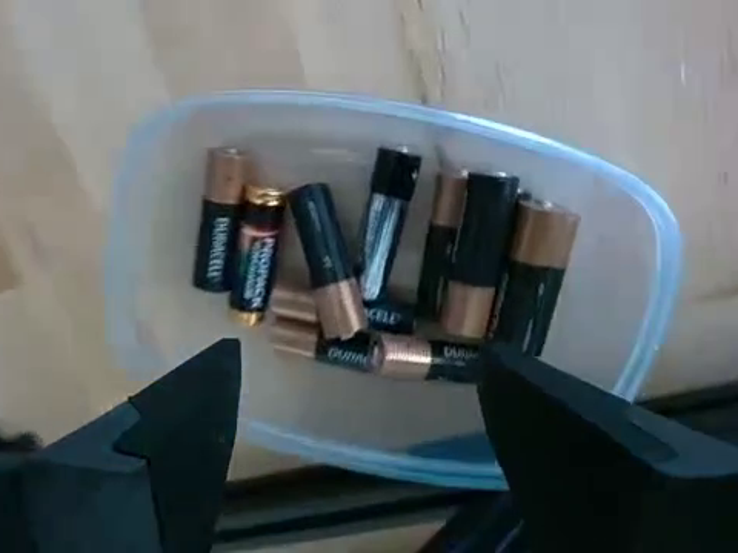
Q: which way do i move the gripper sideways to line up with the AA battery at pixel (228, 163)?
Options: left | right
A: left
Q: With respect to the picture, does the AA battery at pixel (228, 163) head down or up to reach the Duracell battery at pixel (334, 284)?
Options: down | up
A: down
